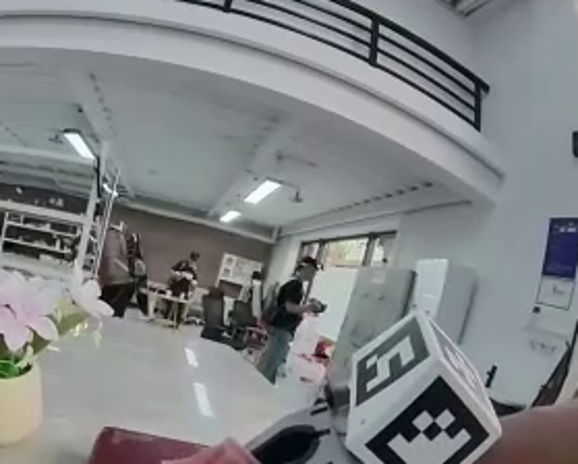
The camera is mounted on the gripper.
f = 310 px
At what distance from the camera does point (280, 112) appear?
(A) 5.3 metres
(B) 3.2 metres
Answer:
B
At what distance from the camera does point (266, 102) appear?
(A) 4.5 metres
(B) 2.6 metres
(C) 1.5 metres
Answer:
B
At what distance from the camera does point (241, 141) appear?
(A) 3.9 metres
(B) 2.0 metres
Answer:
A
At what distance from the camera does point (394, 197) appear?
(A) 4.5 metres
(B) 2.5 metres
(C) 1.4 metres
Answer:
A
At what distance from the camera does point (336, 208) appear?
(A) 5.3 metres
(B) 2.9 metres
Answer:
A
